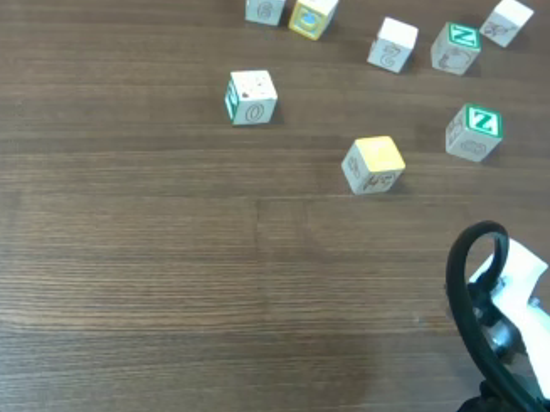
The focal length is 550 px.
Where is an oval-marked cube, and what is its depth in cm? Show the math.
Pixel: (475, 128)
Edges: (474, 105), (474, 160)
Apparent span = 160 - 105 = 55 px
Real span ≈ 4.4 cm
Depth = focal length * real span / apparent span = 550 * 4.4 / 55 = 44.0 cm
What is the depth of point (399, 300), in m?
0.371
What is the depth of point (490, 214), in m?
0.420
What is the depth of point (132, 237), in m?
0.365
